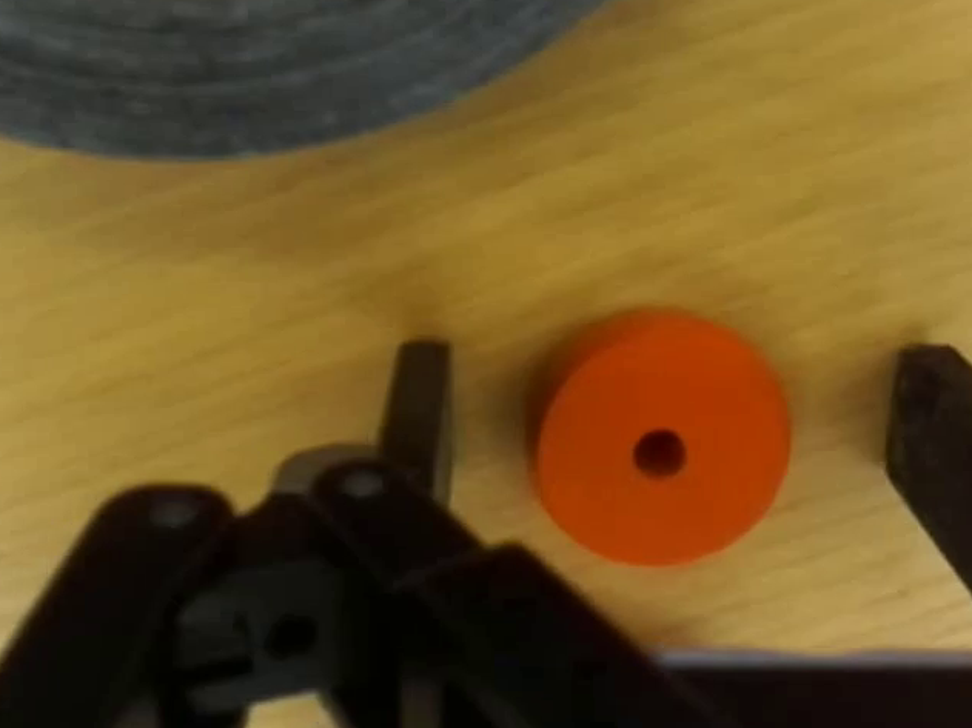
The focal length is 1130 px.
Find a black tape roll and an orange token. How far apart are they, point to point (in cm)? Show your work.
Black tape roll: pixel (221, 73), depth ≈ 10.7 cm
Orange token: pixel (658, 502), depth ≈ 16.0 cm
Gap across the image ≈ 7.3 cm
Depth gap = 16.0 − 10.7 = 5.3 cm
Total distance = √(gap across the image² + depth gap²) = √(7.3² + 5.3²) = 9.0 cm
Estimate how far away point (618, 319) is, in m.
0.16
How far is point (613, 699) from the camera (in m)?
0.08
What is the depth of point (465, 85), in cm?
10.8
